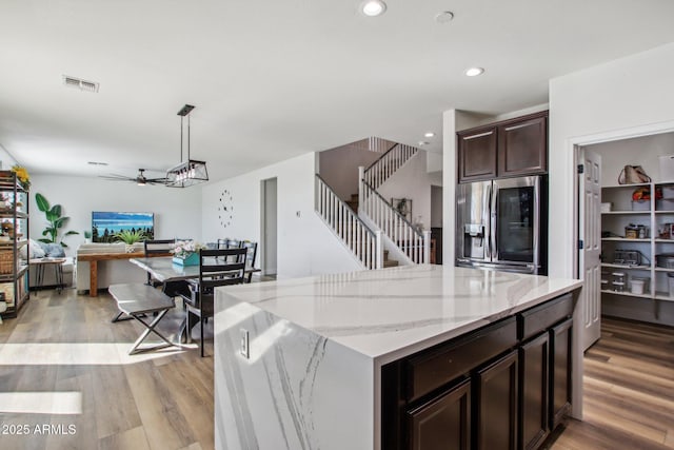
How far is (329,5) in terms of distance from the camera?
2.18 meters

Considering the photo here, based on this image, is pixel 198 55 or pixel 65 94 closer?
pixel 198 55

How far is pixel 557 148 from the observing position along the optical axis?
10.6 ft

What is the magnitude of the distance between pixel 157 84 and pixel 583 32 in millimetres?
3652

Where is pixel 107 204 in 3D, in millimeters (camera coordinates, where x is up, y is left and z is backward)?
(575, 6582, -9828)

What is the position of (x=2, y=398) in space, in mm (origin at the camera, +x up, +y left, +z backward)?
(-1178, 2266, -2318)

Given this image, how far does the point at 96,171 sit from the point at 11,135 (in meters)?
3.54

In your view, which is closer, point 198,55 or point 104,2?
point 104,2

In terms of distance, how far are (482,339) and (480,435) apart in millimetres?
352

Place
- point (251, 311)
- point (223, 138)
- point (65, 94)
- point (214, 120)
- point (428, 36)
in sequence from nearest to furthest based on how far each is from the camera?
point (251, 311), point (428, 36), point (65, 94), point (214, 120), point (223, 138)

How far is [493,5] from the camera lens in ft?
7.11

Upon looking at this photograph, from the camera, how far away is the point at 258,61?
2920mm

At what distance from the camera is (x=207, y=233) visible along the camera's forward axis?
10.9 meters

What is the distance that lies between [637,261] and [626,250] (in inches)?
7.2

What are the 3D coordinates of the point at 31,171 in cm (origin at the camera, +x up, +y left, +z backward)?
(133, 756, -845)

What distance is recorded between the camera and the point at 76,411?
2.18 m

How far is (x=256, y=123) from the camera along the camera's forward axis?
471cm

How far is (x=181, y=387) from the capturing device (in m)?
2.50

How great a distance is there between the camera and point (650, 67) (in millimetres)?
2730

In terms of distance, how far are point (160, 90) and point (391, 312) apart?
3.45 metres

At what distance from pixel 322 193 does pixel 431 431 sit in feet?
18.2

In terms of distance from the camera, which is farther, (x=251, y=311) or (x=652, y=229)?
(x=652, y=229)

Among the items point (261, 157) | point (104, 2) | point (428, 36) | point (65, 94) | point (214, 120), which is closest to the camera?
point (104, 2)
